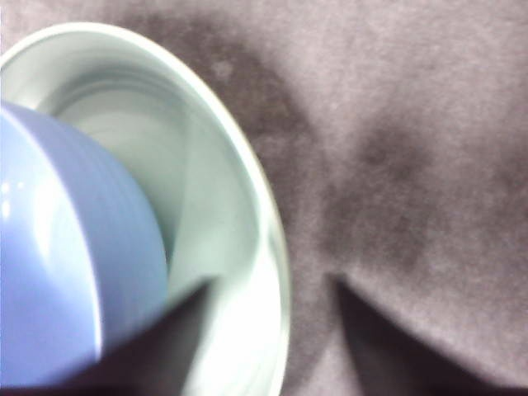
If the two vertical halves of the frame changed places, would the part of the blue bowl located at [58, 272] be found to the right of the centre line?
yes
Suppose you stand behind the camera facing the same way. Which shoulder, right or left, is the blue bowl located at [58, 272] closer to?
left
